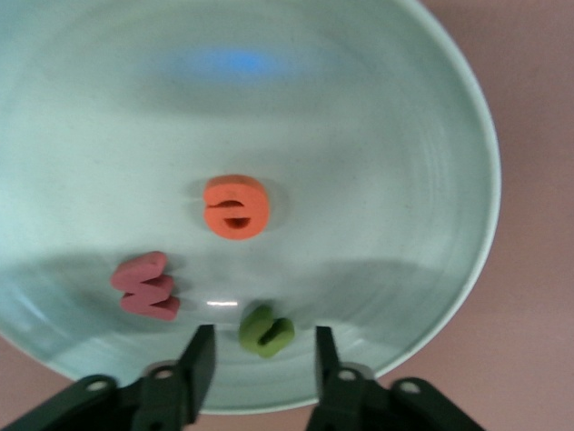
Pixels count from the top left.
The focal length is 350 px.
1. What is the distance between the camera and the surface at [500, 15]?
11.2cm
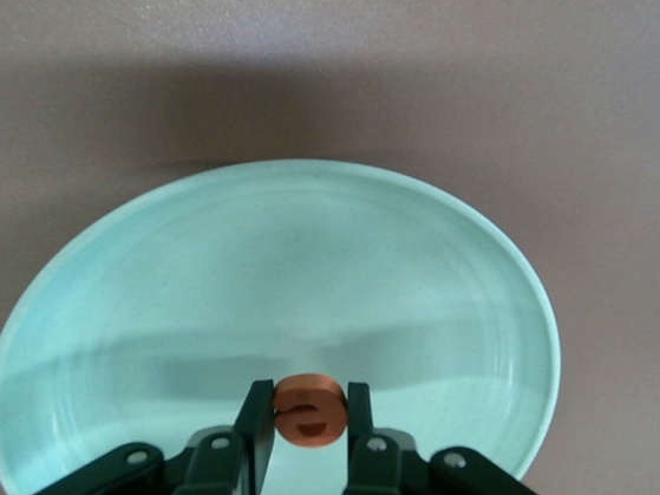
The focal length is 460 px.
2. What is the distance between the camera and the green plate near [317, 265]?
16.3cm
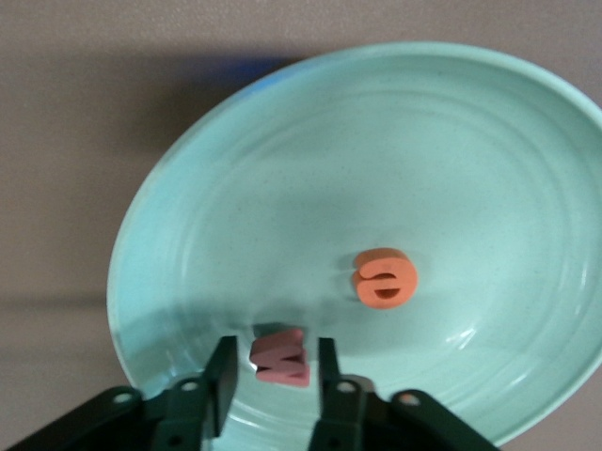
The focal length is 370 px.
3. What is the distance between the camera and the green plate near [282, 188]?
13.4cm
